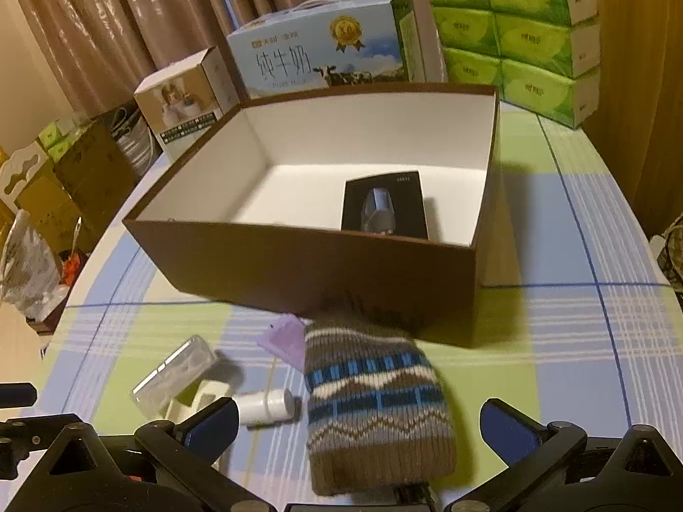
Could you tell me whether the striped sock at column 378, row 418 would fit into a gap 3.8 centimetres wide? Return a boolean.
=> False
